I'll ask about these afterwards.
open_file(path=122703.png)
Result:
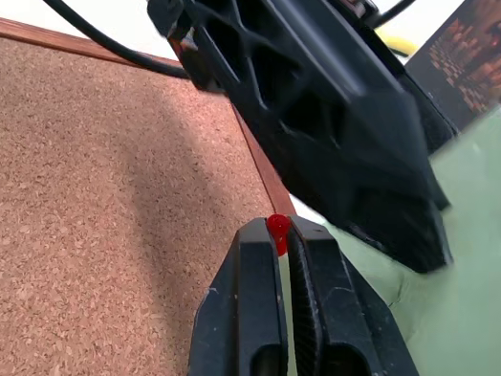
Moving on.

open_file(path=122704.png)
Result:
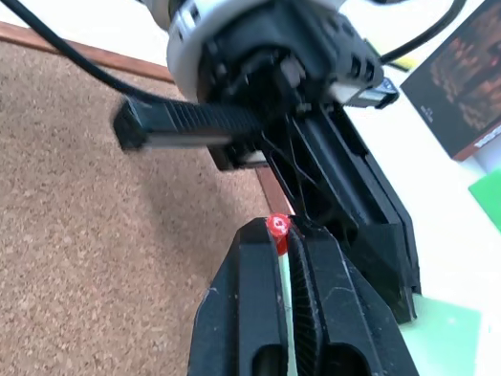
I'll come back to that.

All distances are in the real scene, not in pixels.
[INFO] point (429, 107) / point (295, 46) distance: 22.9 inches
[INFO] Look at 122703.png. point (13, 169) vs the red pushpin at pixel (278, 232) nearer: the red pushpin at pixel (278, 232)
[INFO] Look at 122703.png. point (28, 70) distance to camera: 9.0 inches
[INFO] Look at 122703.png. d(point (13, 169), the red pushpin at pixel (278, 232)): 6.3 inches
